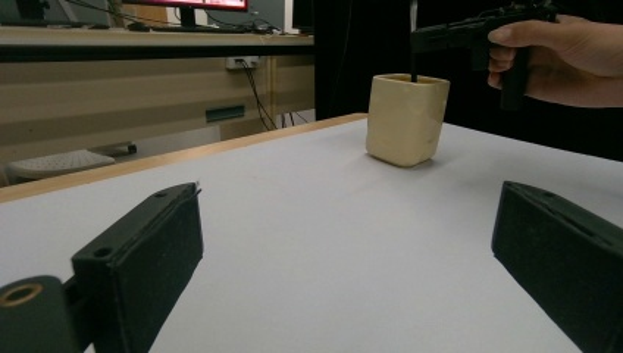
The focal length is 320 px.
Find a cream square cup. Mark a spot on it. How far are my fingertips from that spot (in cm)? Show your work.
Where the fingertips would meet: pixel (339, 197), depth ≈ 11.4 cm
Cream square cup: pixel (407, 103), depth ≈ 38.5 cm
Ahead = object depth - fingertip depth = 38.5 - 11.4 = 27.1 cm
Right of the fingertips ≈ 10.6 cm
Down from the fingertips ≈ -9.5 cm
Total distance = √(ahead² + right² + down²) = √(27.1² + 10.6² + (-9.5)²) = 30.6 cm
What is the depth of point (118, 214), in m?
0.295
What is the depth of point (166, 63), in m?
1.310
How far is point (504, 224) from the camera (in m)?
0.091
